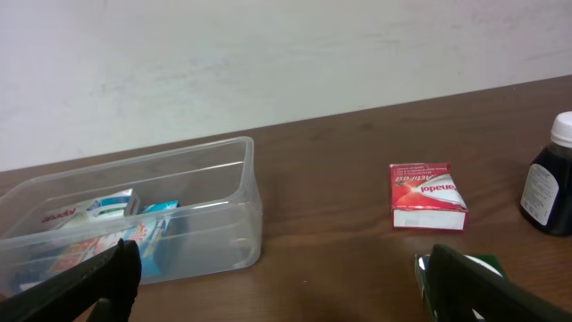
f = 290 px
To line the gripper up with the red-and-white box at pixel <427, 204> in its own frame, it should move 146 mm to the right and 92 mm down.
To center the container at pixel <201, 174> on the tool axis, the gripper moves 107 mm to the left and 102 mm down.
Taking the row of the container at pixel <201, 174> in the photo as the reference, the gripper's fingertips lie below it.
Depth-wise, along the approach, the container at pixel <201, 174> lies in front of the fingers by 260 mm.
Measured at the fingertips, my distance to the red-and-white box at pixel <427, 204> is 248 mm.
